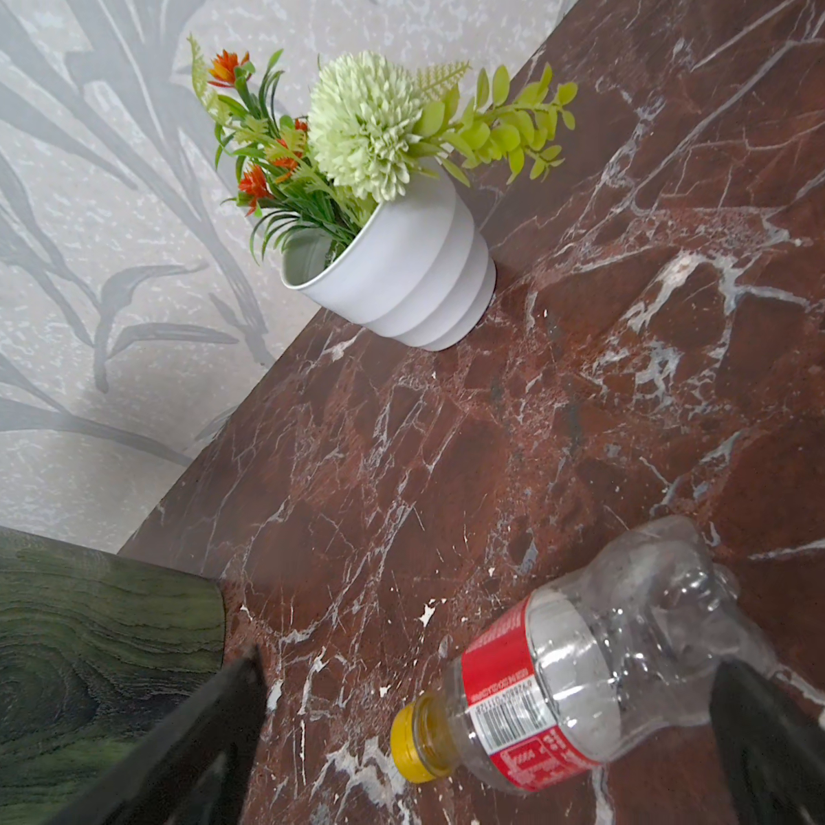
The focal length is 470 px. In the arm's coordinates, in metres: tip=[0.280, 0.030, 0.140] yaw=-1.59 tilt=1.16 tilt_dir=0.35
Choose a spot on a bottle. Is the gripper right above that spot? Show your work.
Bottle: pixel (592, 668)
Where the gripper would land: (638, 695)
Gap right in the image ≈ -0.012 m
Gap up in the image ≈ 0.008 m
Image right, in the arm's axes = (cos(yaw), sin(yaw)) = (cos(-1.59), sin(-1.59)) = (-0.019, -1.000)
Image up, in the arm's axes = (-sin(yaw), cos(yaw)) = (1.000, -0.019)
Move = gap right · image right + gap up · image up = -0.012 · (-0.019, -1.000) + 0.008 · (1.000, -0.019) = (0.008, 0.012) m
Goal = tip + move = (0.280, 0.030) + (0.008, 0.012) = (0.288, 0.042) m
Distance to move = √(0.008² + 0.012²) = 0.014 m
Lined up (within 0.02 m)? 0.014 < 0.02, so yes
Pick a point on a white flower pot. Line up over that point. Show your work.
White flower pot: pixel (409, 282)
Where the gripper would land: (638, 695)
Gap right in the image ≈ -0.098 m
Gap up in the image ≈ 0.216 m
Image right, in the arm's axes = (cos(yaw), sin(yaw)) = (cos(-1.59), sin(-1.59)) = (-0.019, -1.000)
Image up, in the arm's axes = (-sin(yaw), cos(yaw)) = (1.000, -0.019)
Move = gap right · image right + gap up · image up = -0.098 · (-0.019, -1.000) + 0.216 · (1.000, -0.019) = (0.218, 0.094) m
Goal = tip + move = (0.280, 0.030) + (0.218, 0.094) = (0.498, 0.124) m
Distance to move = √(0.218² + 0.094²) = 0.237 m
Lined up before the move (within 0.02 m)? 0.237 ≥ 0.02, so no
